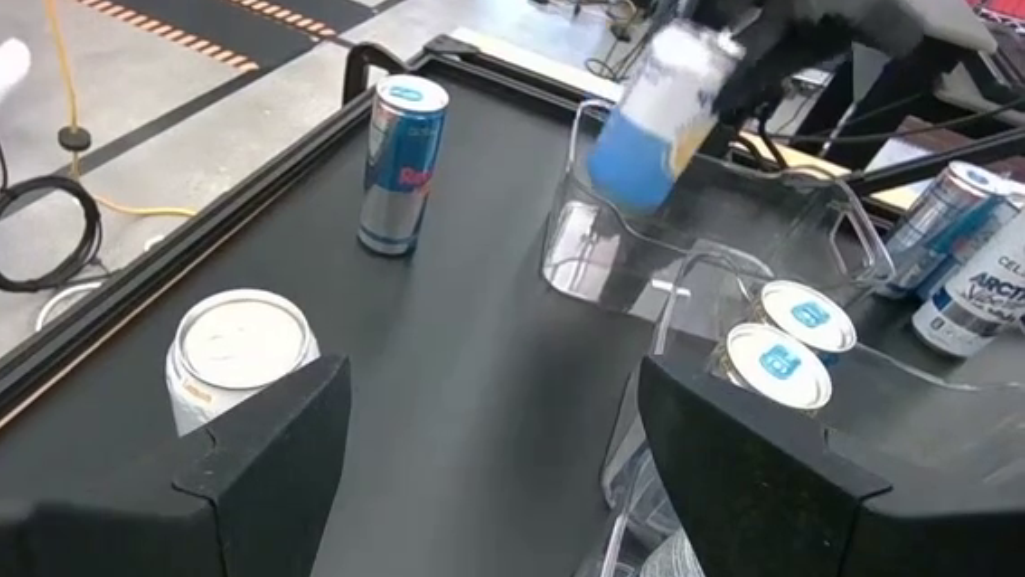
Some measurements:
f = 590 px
what's the real distance the silver can at (x=794, y=308) to the soda can at (x=407, y=114)
approx. 27.0 cm
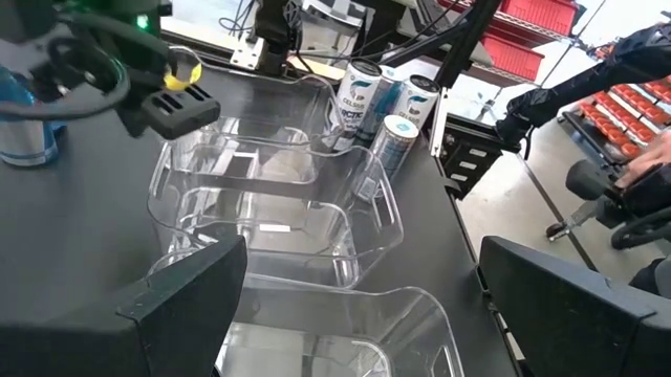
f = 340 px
what's the real distance the silver can at (x=399, y=132) to the soda can at (x=420, y=90)
approx. 12.4 cm
